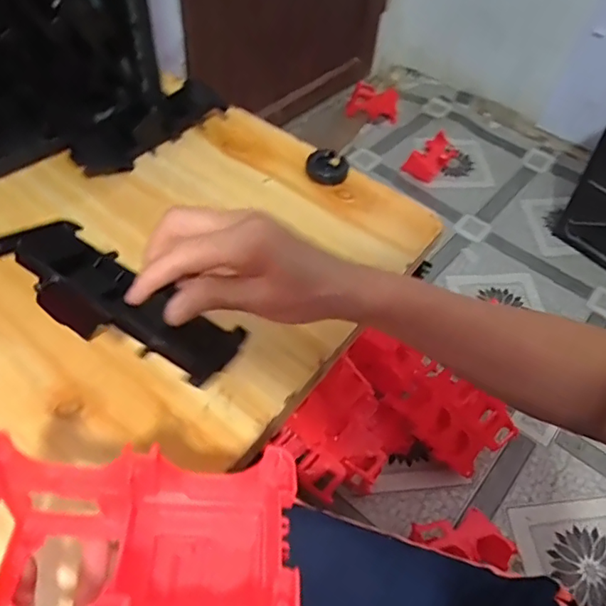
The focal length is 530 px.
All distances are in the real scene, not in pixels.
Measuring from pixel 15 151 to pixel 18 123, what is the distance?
3.1 cm

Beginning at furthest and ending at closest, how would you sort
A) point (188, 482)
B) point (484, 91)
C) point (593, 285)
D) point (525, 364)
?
1. point (484, 91)
2. point (593, 285)
3. point (525, 364)
4. point (188, 482)

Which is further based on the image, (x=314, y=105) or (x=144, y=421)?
(x=314, y=105)

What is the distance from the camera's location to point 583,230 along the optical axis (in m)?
1.260

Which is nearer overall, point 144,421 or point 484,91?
point 144,421

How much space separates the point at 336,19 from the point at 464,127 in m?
0.492

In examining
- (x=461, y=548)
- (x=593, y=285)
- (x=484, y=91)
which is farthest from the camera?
(x=484, y=91)

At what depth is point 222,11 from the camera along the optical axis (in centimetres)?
128.5

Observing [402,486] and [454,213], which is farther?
[454,213]

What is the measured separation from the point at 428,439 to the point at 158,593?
69.5 cm

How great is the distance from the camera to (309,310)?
1.034ft

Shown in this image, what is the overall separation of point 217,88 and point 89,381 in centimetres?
124.7

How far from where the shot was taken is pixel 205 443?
14.97 inches

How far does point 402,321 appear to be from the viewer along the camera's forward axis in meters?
0.330

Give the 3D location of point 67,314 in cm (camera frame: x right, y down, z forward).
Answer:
(-14.2, 0.7, 31.9)

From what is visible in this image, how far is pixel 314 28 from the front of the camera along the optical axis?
139.9cm

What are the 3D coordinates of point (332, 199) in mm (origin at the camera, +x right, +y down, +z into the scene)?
(31, -109, 556)

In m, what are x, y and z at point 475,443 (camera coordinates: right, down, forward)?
(0.299, 0.243, 0.914)

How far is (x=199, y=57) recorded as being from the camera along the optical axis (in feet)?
4.549

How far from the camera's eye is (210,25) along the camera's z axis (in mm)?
1315

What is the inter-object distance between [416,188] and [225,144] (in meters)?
0.908

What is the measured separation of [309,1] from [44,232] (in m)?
1.236

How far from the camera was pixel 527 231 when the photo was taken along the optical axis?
1346 millimetres
